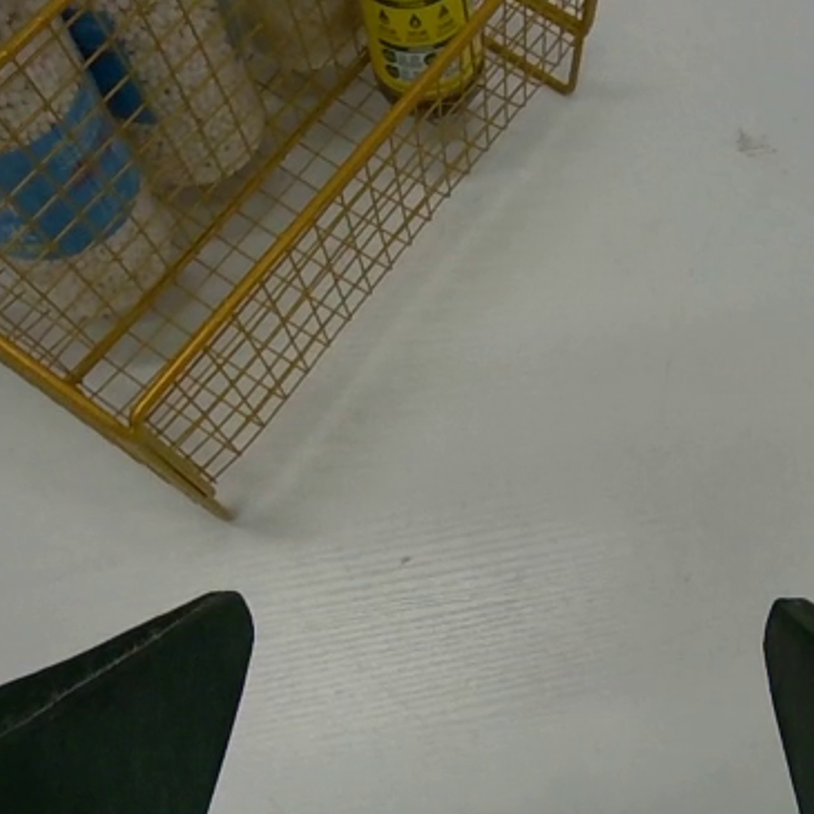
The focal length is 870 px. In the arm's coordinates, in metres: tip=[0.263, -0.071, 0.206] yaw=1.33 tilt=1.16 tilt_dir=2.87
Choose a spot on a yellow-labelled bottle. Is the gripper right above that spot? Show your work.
Yellow-labelled bottle: at (415, 10)
Spot straight below the gripper: (488, 696)
Gap right in the picture ~ -0.033 m
Gap up in the picture ~ 0.225 m
Picture right, in the arm's axes = (cos(yaw), sin(yaw)) = (cos(1.33), sin(1.33)) = (0.238, 0.971)
Picture up, in the arm's axes = (-sin(yaw), cos(yaw)) = (-0.971, 0.238)
Move = gap right * picture right + gap up * picture up = -0.033 * (0.238, 0.971) + 0.225 * (-0.971, 0.238) = (-0.226, 0.022) m
Goal = tip + move = (0.263, -0.071) + (-0.226, 0.022) = (0.037, -0.049) m
Distance to move = sqrt((-0.226)**2 + 0.022**2) = 0.227 m
Lined up (within 0.02 m)? 0.227 >= 0.02, so no
